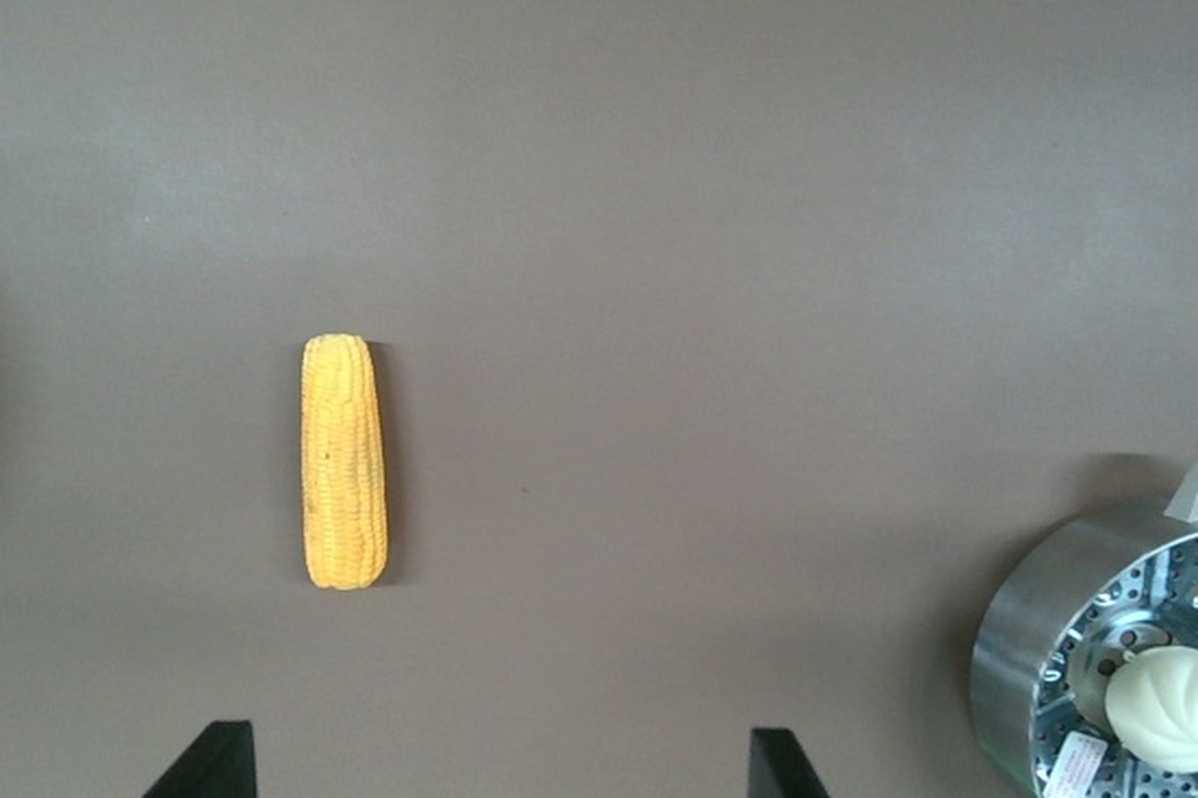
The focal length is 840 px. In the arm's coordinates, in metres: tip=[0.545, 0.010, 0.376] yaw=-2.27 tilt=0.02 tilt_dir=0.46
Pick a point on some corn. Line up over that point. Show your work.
Corn: pixel (339, 449)
Spot straight below the gripper: (554, 470)
Error right in the picture ≈ -0.124 m
Error up in the picture ≈ 0.021 m
Picture right, in the arm's axes = (cos(yaw), sin(yaw)) = (cos(-2.27), sin(-2.27)) = (-0.644, -0.765)
Picture up, in the arm's axes = (-sin(yaw), cos(yaw)) = (0.765, -0.644)
Move = error right * picture right + error up * picture up = -0.124 * (-0.644, -0.765) + 0.021 * (0.765, -0.644) = (0.096, 0.081) m
Goal = tip + move = (0.545, 0.010) + (0.096, 0.081) = (0.641, 0.091) m
Distance to move = sqrt(0.096^2 + 0.081^2) = 0.126 m
Lined up already (within 0.02 m)? 0.126 >= 0.02, so no
